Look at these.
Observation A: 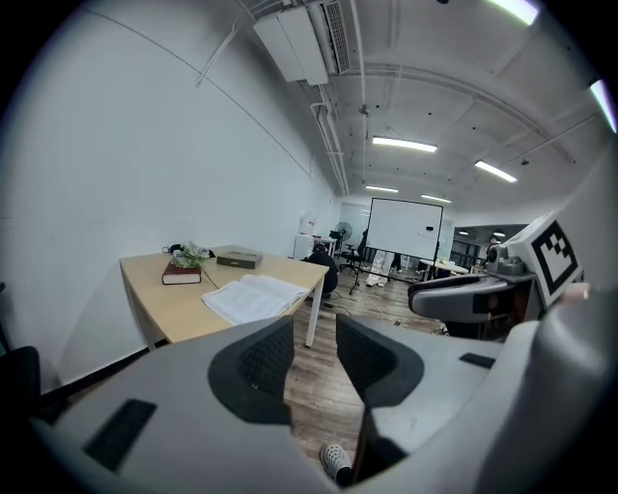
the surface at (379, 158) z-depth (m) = 4.47
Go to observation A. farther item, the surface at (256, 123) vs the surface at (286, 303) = surface at (256, 123)
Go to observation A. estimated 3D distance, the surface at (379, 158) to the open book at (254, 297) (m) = 5.73
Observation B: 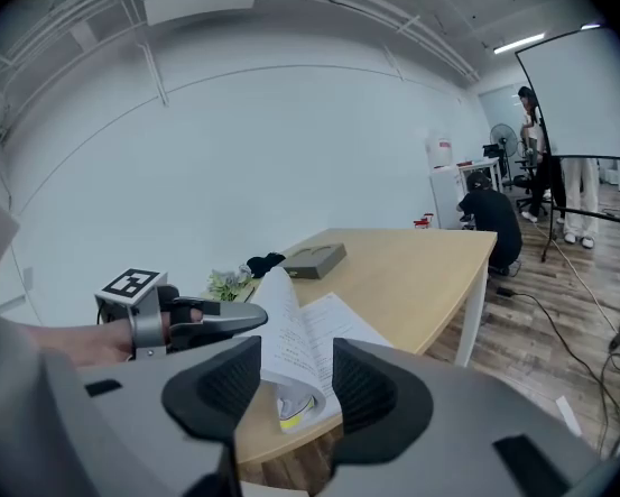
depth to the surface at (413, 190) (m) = 1.71
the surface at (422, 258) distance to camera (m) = 0.43
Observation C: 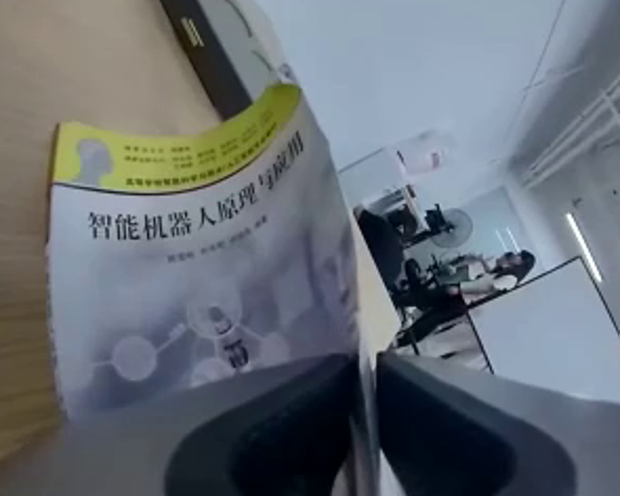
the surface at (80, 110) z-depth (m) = 0.19
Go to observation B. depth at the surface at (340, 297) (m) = 0.41
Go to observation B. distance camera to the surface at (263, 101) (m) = 1.00
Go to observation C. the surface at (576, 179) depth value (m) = 4.33
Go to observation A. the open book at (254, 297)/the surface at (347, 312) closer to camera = open book at (254, 297)
